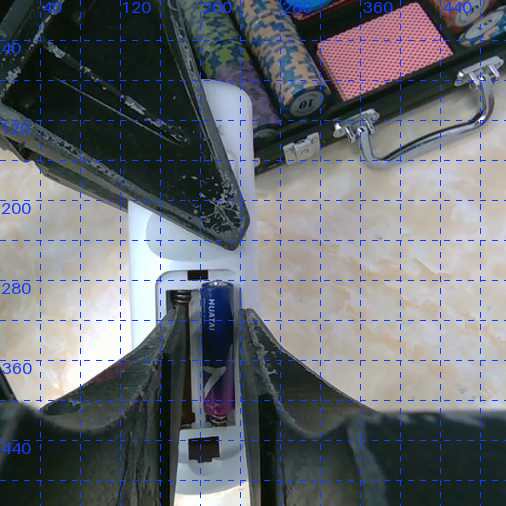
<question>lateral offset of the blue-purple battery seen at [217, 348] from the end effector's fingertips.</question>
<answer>From here, 0.2 cm right.</answer>
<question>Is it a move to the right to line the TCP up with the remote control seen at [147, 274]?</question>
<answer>Nope.</answer>
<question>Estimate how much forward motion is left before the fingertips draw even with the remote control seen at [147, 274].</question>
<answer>Close to 1.1 cm.</answer>
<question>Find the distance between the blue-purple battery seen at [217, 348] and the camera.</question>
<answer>It's about 14.5 cm away.</answer>
